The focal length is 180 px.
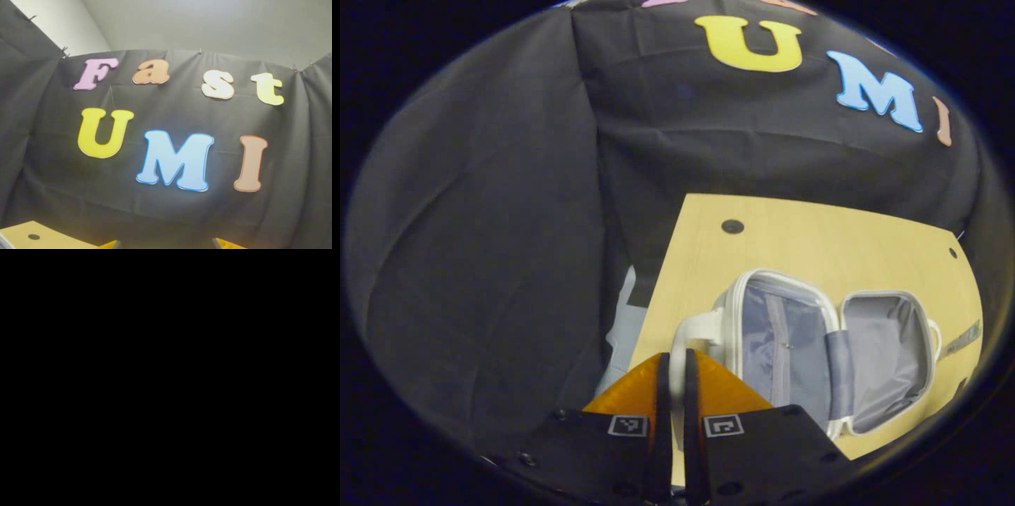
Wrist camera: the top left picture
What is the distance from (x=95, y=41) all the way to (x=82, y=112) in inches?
75.56

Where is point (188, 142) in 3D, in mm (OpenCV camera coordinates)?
(104, 96, 816)

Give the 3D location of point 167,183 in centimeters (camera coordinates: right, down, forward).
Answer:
(0.8, 29.2, 74.3)

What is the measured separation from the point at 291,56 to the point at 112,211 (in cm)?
303.9

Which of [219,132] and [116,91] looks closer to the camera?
[219,132]

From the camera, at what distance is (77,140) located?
90.2 centimetres

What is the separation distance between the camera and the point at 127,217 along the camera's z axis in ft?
2.271

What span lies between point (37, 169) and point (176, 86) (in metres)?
0.999

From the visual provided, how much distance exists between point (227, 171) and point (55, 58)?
1625 millimetres

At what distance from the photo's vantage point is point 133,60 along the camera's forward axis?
112.9 centimetres

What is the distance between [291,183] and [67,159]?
117.2 cm

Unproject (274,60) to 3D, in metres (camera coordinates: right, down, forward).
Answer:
(1.633, -1.238, 2.271)

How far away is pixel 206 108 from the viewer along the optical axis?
2.922 feet

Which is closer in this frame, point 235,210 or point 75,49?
point 235,210

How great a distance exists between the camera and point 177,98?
937 mm

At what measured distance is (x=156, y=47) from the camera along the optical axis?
2.664 metres

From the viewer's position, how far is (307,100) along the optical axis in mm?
836

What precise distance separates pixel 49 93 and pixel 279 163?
154.1cm

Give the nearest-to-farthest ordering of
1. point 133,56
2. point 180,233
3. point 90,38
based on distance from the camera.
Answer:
point 180,233, point 133,56, point 90,38

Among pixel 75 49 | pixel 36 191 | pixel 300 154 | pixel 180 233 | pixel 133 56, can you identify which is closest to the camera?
pixel 180 233

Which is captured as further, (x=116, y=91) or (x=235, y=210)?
(x=116, y=91)

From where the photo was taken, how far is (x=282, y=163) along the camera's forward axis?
2.354 ft

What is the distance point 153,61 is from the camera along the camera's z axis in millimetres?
1098
